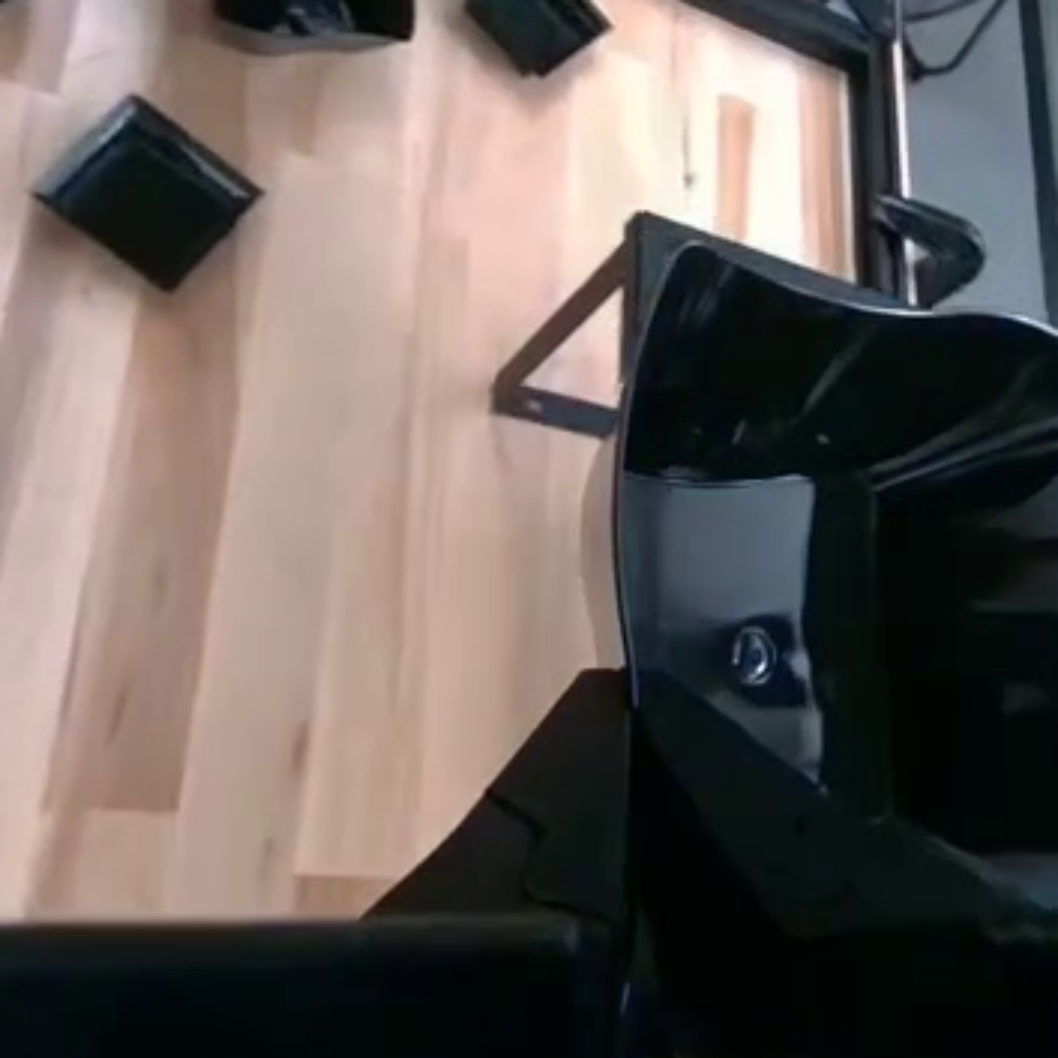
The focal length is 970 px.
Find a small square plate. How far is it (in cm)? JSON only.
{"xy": [148, 193], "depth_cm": 37.8}
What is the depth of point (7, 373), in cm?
35.2
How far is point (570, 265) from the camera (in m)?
0.470
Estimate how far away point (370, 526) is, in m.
0.398
